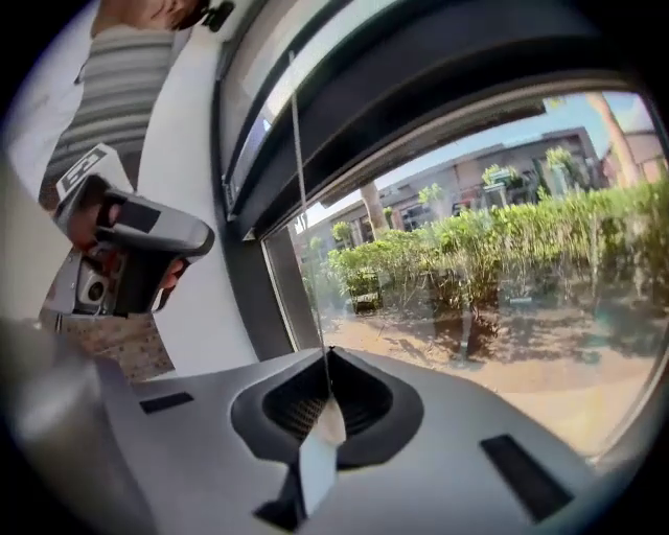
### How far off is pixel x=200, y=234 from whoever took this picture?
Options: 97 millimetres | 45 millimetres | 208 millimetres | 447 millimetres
97 millimetres

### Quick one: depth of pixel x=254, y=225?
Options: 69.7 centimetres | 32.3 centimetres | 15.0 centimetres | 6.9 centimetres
32.3 centimetres

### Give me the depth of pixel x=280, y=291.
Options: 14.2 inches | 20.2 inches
20.2 inches

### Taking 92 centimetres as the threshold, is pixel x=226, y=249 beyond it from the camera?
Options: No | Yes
No

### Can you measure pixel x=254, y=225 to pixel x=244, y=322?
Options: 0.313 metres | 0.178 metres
0.313 metres

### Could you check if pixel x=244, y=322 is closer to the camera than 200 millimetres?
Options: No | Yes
No

